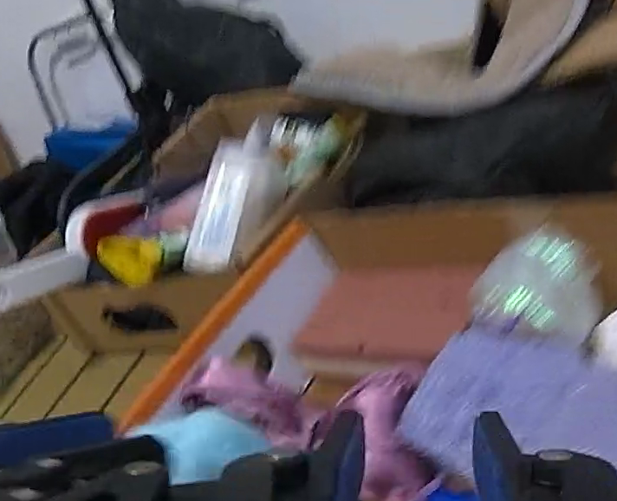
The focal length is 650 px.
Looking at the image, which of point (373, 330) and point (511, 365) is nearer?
point (511, 365)

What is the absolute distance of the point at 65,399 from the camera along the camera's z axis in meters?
0.47

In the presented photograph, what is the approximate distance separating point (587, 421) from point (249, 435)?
0.439 ft

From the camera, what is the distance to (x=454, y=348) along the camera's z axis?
10.71 inches

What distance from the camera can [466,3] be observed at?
81.4 cm

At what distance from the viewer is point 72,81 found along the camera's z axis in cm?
117.8

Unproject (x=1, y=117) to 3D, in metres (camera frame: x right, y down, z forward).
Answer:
(-0.692, -0.293, 1.299)

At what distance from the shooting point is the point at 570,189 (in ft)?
1.17

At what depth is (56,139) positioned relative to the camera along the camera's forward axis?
43.86 inches

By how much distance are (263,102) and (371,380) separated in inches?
17.54

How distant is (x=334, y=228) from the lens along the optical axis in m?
0.39

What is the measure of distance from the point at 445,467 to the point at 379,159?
25.3cm

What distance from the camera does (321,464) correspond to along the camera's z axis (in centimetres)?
10.4

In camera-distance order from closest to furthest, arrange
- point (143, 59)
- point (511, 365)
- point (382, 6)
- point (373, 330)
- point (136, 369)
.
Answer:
point (511, 365) → point (373, 330) → point (136, 369) → point (143, 59) → point (382, 6)

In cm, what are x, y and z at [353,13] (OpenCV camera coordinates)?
(5.7, -34.4, 89.1)

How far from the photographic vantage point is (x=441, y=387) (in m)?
0.26

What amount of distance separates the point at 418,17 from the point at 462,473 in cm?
75.1

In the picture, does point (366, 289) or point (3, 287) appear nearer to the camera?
point (366, 289)

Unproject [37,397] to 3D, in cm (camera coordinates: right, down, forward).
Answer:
(-22.5, 11.5, 48.5)

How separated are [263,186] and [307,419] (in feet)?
0.55

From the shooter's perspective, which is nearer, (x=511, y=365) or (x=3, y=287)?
(x=511, y=365)

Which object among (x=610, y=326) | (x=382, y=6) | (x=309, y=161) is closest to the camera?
(x=610, y=326)

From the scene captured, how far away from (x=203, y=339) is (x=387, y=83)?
0.866 feet
